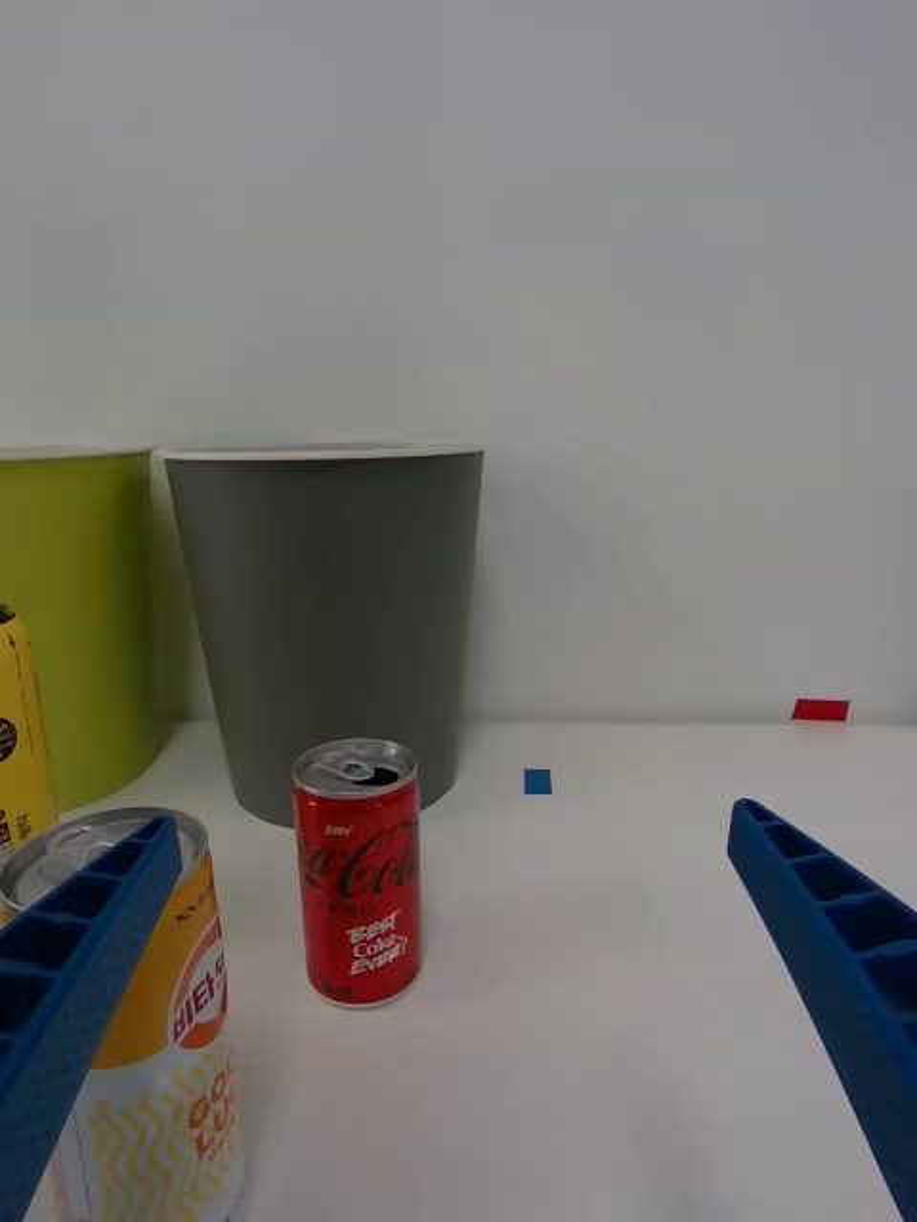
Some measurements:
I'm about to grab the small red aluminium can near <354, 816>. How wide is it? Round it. 5 centimetres
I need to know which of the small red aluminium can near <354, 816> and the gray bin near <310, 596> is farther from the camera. the gray bin
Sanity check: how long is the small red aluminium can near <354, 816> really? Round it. 11 centimetres
